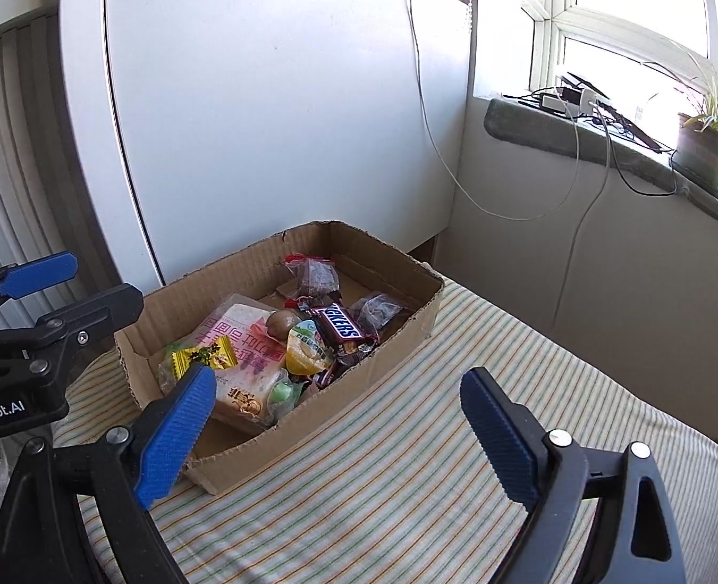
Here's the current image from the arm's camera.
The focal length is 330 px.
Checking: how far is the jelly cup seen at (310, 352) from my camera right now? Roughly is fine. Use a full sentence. The camera is separated from the jelly cup seen at (310, 352) by 24 cm.
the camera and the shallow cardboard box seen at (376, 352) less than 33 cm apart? yes
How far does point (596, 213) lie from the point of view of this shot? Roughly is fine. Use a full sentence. The range from the camera to point (596, 213) is 47 cm.
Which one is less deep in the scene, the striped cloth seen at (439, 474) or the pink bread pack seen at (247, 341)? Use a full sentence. Of the striped cloth seen at (439, 474) and the pink bread pack seen at (247, 341), the shallower in depth is the striped cloth.
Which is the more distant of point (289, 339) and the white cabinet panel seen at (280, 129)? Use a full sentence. Between point (289, 339) and the white cabinet panel seen at (280, 129), the object deeper in the scene is the white cabinet panel seen at (280, 129).
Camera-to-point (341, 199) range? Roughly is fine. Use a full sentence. From the lens, point (341, 199) is about 45 cm away.
